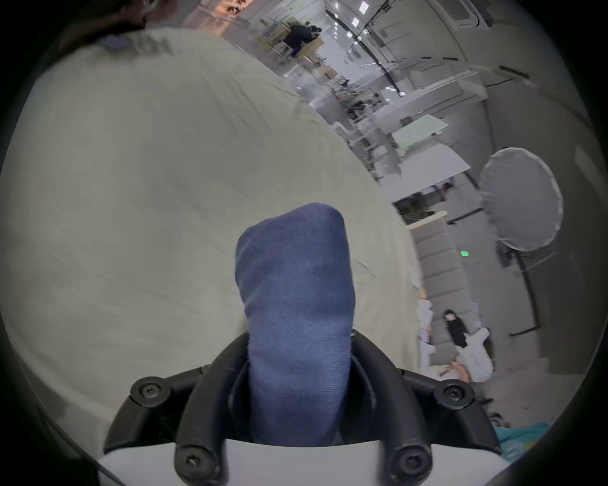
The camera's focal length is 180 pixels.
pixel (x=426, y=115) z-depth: 3050 millimeters
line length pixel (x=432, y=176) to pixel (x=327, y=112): 2497 millimeters
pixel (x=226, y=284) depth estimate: 197 millimeters
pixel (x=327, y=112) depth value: 3210 millimeters
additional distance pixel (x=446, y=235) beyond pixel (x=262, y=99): 708 millimeters
